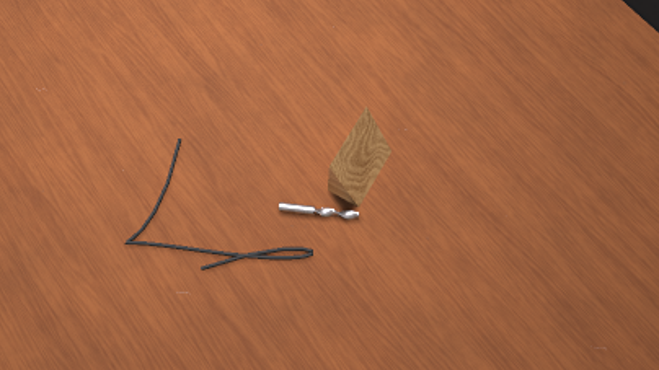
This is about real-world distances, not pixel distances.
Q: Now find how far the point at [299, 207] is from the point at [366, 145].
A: 7.9 centimetres
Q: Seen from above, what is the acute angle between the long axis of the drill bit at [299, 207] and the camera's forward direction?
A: 88°
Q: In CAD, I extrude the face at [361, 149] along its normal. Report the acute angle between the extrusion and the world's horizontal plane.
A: 28°
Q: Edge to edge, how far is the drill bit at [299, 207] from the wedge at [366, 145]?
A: 0.7 centimetres
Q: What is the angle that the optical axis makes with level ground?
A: 71°
